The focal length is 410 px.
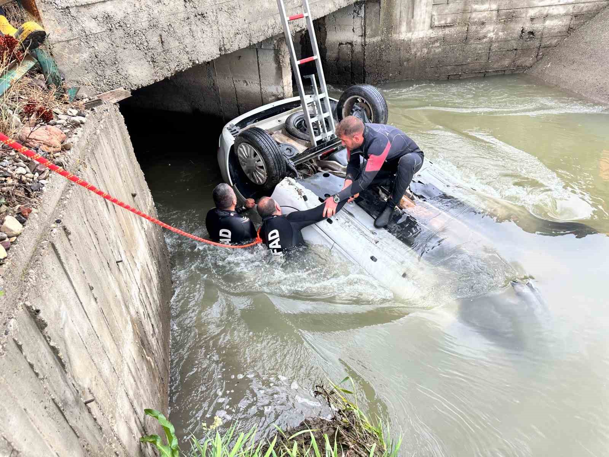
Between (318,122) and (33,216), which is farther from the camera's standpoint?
(318,122)

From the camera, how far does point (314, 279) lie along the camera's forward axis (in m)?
4.51

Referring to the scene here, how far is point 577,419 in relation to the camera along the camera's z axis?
3064 mm

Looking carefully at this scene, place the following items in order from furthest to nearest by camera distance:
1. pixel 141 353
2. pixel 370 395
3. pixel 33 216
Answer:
pixel 370 395 → pixel 141 353 → pixel 33 216

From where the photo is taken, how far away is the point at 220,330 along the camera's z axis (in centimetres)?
412

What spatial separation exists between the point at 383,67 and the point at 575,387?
8.42 metres

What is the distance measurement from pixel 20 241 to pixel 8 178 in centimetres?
69

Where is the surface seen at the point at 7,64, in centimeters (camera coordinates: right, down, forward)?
(-223, -123, 309)

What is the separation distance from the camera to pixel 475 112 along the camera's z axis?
8.52 metres

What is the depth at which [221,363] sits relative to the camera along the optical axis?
375cm

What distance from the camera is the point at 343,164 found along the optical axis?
507cm

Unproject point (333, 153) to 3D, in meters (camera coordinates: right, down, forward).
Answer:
(0.37, -0.94, 5.21)

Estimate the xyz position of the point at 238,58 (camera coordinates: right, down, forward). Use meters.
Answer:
(-1.19, -3.07, 7.46)

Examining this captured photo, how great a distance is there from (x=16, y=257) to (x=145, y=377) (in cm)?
142

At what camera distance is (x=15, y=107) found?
2.97m

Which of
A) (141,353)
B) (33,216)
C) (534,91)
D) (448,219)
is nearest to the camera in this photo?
(33,216)

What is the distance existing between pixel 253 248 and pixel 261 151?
1163mm

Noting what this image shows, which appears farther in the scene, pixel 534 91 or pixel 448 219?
pixel 534 91

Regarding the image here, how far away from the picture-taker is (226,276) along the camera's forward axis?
4793 millimetres

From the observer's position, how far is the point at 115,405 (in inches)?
88.5

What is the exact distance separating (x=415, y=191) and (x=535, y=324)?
177 cm

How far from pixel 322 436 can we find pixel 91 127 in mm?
2901

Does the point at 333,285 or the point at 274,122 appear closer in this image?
the point at 333,285
